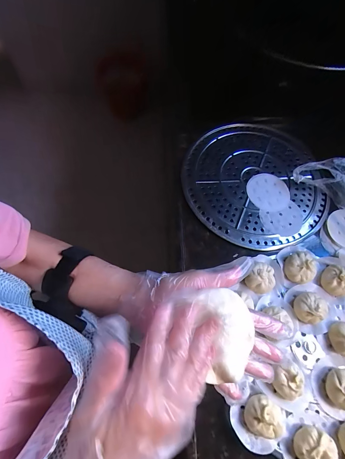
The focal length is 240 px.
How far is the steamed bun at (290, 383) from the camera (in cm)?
40.7
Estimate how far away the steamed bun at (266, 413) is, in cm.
38.4
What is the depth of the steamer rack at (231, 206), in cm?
59.3
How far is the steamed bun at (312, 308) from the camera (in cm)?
45.6
